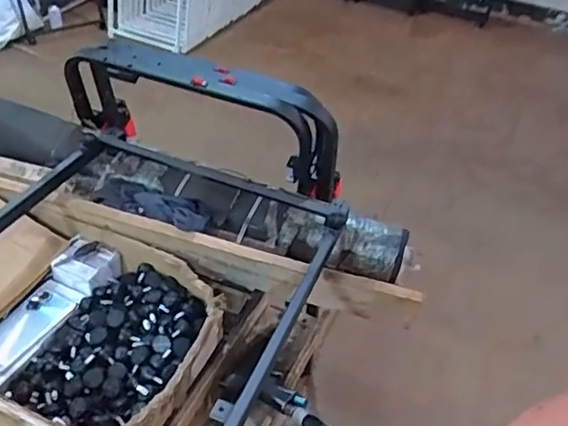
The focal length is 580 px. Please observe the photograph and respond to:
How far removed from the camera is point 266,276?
3.254ft

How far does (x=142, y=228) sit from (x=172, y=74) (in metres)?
0.276

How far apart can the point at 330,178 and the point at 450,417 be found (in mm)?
1035

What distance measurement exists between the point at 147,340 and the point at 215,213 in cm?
26.5

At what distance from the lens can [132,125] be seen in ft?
4.346

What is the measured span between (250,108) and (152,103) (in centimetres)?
28.7

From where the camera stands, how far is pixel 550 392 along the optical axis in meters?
1.877

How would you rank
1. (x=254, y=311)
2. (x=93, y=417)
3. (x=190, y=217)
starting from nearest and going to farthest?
(x=93, y=417) → (x=190, y=217) → (x=254, y=311)

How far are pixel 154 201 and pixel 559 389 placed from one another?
1532 mm

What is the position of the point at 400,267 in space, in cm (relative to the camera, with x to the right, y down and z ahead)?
(19.7, 9.2, 98.7)

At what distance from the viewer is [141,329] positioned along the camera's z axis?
0.909m

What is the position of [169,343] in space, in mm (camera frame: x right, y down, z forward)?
(-169, 193, 863)

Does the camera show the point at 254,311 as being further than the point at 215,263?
Yes

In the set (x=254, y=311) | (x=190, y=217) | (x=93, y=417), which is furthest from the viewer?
(x=254, y=311)

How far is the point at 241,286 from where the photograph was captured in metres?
1.080

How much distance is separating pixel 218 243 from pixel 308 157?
0.227m

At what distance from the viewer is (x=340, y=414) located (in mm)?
1694

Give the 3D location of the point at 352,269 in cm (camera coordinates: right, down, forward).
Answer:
(11.6, 9.5, 98.7)

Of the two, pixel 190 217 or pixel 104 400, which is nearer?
pixel 104 400

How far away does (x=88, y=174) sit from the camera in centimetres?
109.4

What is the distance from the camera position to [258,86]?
3.210 ft

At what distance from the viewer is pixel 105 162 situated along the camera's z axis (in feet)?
3.647

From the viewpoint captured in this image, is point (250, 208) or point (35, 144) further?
point (35, 144)
